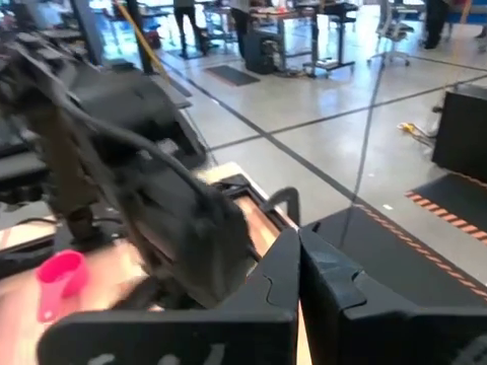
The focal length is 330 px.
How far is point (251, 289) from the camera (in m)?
0.065
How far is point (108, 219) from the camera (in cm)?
70.8
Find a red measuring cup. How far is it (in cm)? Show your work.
Position in the image: (62, 272)
Edges: (38, 267), (70, 297)
Apparent size = √((70 - 38)² + (297 - 267)²) = 44 px
Actual size ≈ 7.9 cm
Depth = focal length × actual size / apparent size = 330 × 7.9 / 44 = 59.2 cm
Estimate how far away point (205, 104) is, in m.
4.090
